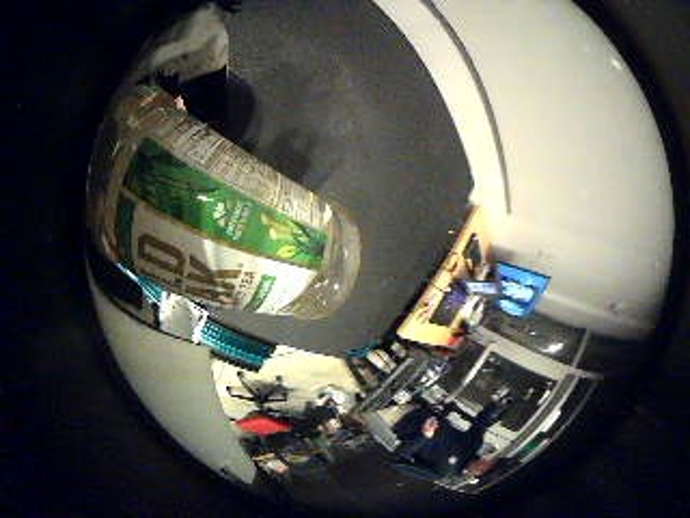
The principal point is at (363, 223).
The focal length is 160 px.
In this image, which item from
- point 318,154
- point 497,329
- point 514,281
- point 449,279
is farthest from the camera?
point 497,329

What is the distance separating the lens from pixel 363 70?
333 millimetres

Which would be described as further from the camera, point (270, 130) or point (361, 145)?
point (361, 145)

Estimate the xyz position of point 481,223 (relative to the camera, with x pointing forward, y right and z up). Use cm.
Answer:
(85.3, 64.9, -3.0)

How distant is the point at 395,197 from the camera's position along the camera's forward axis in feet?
1.46

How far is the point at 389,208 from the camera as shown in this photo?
435mm

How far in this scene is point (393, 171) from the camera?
16.88 inches

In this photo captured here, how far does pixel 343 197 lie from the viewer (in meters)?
0.36

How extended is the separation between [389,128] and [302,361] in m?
2.07

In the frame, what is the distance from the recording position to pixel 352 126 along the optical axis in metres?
0.35

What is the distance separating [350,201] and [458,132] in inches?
22.35

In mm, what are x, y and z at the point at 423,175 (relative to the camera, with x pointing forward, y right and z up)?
(498, 166, 133)

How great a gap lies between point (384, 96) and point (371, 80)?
0.177ft

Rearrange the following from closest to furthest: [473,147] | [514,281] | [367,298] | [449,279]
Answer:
[367,298] → [473,147] → [449,279] → [514,281]

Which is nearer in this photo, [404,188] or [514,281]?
[404,188]

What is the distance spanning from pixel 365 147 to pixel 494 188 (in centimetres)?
68.7

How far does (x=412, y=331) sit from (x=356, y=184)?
0.65 meters

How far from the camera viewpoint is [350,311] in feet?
1.34

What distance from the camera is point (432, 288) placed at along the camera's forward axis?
0.65 m

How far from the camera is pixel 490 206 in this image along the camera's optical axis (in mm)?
782

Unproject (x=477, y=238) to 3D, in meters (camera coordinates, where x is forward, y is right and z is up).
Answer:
(0.772, 0.561, -0.106)

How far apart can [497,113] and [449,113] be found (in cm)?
19.4
